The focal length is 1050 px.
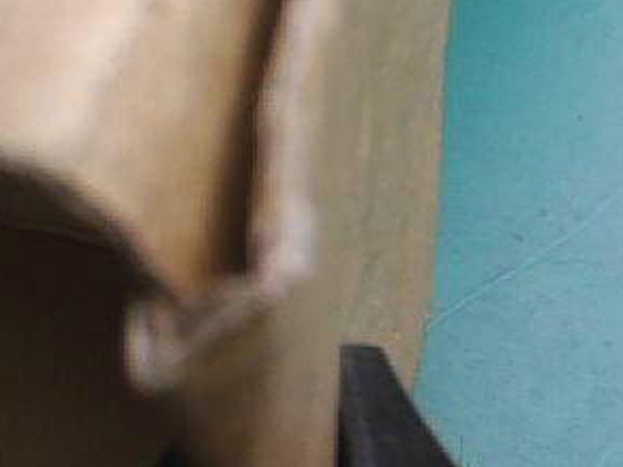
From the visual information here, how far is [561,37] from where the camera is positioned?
0.914ft

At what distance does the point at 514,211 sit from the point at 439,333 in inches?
1.45

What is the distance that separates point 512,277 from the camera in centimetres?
24.7

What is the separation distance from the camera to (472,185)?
0.258m

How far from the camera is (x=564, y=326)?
242mm

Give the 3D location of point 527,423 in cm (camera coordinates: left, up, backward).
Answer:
(-4.6, -4.0, -23.2)

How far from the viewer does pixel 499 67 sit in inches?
10.81

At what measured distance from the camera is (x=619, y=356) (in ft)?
0.784

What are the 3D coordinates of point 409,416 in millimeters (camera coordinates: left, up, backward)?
(-9, -17, -102)

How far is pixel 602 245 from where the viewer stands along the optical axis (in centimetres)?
25.1

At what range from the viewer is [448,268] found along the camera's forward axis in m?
0.249

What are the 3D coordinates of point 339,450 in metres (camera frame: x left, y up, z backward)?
(-0.002, -0.019, -0.097)

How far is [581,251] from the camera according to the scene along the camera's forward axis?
9.88 inches
